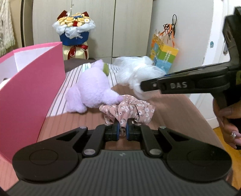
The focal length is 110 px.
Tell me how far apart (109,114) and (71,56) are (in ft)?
2.17

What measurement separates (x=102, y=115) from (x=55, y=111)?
0.10 meters

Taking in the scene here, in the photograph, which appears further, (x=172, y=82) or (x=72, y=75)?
(x=72, y=75)

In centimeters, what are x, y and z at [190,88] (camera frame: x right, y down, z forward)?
(6.7, -0.5, 9.5)

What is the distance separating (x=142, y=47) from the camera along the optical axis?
100.9 centimetres

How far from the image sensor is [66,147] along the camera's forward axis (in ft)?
0.20

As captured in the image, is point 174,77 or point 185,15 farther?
point 185,15

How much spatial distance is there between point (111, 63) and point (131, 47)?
0.24m

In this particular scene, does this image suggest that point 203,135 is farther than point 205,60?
No

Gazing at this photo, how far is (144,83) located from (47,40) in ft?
3.06

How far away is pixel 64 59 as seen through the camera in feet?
2.27

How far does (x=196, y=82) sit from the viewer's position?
8.9 cm

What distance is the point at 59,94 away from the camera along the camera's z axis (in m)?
0.24

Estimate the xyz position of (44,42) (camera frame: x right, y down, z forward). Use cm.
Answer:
(-64.0, -42.1, 70.1)

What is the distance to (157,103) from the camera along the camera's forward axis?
259mm

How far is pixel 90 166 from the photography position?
0.155 ft

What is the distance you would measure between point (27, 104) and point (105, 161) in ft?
0.48

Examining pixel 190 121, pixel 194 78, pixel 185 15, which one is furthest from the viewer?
pixel 185 15

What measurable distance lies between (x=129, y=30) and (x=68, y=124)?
939 millimetres

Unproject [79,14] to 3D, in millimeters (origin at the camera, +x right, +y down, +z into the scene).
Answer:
(-273, -509, 557)

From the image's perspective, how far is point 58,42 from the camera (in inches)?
9.68

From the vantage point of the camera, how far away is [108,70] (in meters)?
0.34

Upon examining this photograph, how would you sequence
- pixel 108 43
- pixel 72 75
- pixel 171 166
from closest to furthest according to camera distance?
1. pixel 171 166
2. pixel 72 75
3. pixel 108 43
